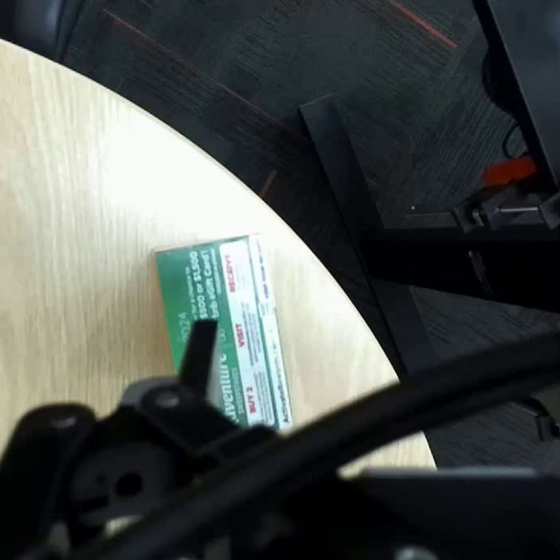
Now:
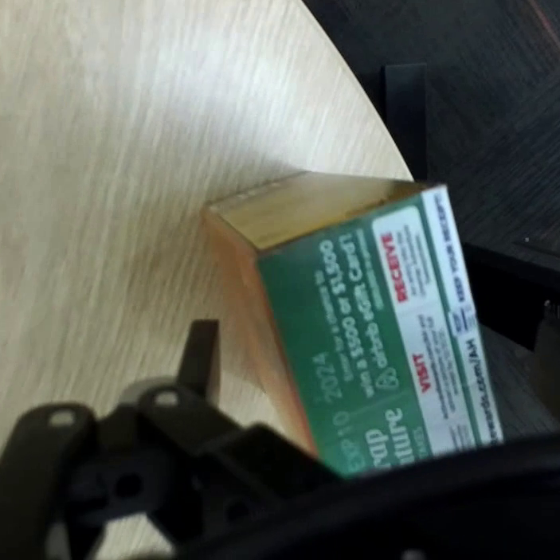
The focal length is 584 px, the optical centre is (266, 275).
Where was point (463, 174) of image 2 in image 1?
[402, 172]
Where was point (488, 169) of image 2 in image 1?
[423, 160]
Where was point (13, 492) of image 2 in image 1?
on the gripper
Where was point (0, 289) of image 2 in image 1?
[2, 347]
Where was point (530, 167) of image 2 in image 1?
[459, 147]
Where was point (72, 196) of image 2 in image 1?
[31, 273]
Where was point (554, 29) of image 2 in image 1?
[435, 28]
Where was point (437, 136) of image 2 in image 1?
[368, 148]
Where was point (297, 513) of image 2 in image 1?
on the gripper
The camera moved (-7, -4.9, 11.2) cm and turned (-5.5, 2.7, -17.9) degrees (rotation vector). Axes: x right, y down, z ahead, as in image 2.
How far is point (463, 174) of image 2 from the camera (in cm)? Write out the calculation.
Same point in image 1: (402, 172)
Lens distortion: small
Corrected for the turn = (402, 172) rotated by (5.5, -2.7, 17.9) degrees = (410, 159)
Shift in x = 410 - 463 = -53 px
Pixels from centre = 410 - 266 = 144 px
Depth = (focal length × move right - pixels from centre × move ahead) / shift = (584 × (-7) - 144 × 11.2) / (-53) = (-4088 - 1612.8) / (-53) = -5700.8 / (-53) = 107.6 cm
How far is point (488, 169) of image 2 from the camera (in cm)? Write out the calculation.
Same point in image 1: (423, 160)
Lens distortion: small
Corrected for the turn = (423, 160) rotated by (5.5, -2.7, 17.9) degrees = (433, 154)
Shift in x = 433 - 488 = -55 px
Pixels from centre = 433 - 266 = 167 px
Depth = (focal length × move right - pixels from centre × move ahead) / shift = (584 × (-7) - 167 × 11.2) / (-55) = (-4088 - 1870.4) / (-55) = -5958.4 / (-55) = 108.3 cm
